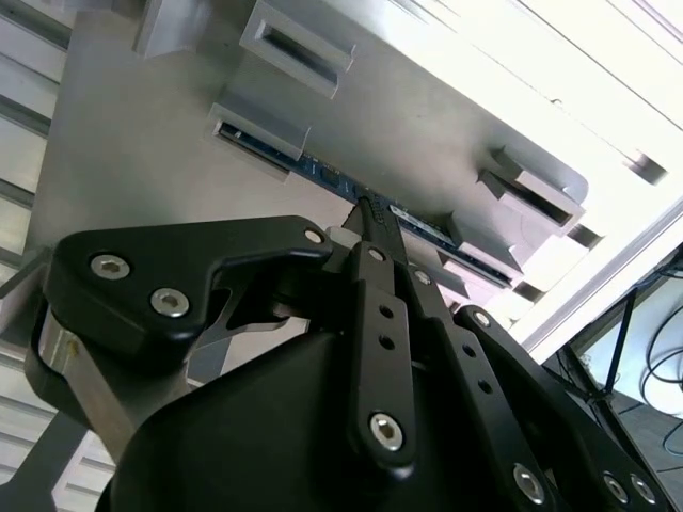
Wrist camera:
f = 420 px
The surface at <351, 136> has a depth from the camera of 17 centimetres.
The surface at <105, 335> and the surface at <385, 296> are 6 centimetres apart.
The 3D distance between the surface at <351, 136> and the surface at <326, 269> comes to 8 centimetres.
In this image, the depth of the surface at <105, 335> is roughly 7 centimetres.
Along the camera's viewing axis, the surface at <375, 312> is 9 centimetres out.
